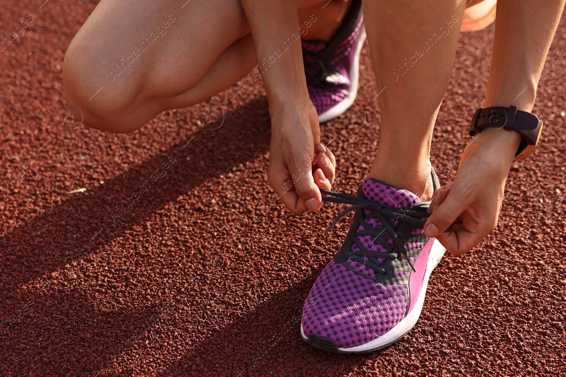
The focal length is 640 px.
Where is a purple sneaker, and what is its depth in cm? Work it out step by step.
Location: (373, 272)
Edges: (339, 351), (433, 170)
Apparent size = √((433 − 339)² + (351 − 170)²) = 204 px
Actual size ≈ 22.0 cm
Distance from the camera = focal length × actual size ÷ apparent size = 640 × 22.0 ÷ 204 = 69.0 cm
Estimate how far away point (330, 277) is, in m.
0.698
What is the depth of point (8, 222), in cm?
82.6
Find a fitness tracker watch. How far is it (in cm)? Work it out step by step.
Location: (509, 124)
Edges: (475, 113), (540, 136)
Apparent size = √((540 − 475)² + (136 − 113)²) = 69 px
Actual size ≈ 7.0 cm
Distance from the camera = focal length × actual size ÷ apparent size = 640 × 7.0 ÷ 69 = 64.9 cm
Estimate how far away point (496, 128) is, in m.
0.652
